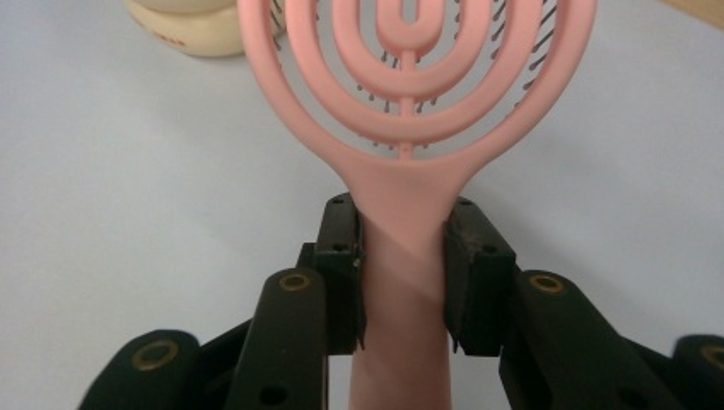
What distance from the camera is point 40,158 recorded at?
0.193 m

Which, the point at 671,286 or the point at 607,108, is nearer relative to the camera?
the point at 671,286

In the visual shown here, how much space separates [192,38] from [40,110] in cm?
9.7

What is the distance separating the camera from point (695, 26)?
7.98 inches

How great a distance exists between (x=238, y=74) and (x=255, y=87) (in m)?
0.014

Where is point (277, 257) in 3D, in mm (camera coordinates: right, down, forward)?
(-40, 25, 177)

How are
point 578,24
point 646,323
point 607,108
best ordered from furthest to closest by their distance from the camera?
point 607,108 → point 646,323 → point 578,24

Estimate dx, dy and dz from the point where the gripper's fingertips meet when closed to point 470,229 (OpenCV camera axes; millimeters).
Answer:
(13, -2, -38)

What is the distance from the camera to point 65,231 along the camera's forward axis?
0.183m

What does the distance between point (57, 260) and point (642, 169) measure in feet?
0.952

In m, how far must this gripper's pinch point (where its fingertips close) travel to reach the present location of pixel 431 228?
0.036

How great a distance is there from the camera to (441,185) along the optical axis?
0.074 metres

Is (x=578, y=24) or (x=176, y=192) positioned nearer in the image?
(x=578, y=24)

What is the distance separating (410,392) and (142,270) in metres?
0.151

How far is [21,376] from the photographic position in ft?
0.546

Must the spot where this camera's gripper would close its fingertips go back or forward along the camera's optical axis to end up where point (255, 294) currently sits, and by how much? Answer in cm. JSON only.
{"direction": "forward", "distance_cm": 6.0}

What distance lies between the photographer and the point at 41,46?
21.0 cm

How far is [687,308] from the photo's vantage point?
0.165 m

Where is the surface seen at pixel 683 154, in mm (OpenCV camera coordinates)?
(161, -25, 183)

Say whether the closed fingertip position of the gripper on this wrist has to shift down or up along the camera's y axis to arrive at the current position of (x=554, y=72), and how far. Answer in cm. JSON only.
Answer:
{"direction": "up", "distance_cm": 3.0}

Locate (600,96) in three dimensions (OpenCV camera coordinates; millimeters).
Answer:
(125, -57, 193)

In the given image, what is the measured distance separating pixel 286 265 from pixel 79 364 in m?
0.102

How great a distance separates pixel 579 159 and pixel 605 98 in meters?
0.039

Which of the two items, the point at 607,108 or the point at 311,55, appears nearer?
the point at 311,55

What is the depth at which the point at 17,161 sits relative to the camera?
0.632 feet

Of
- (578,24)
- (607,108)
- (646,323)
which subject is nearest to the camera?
(578,24)

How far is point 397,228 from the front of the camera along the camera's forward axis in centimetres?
7.6
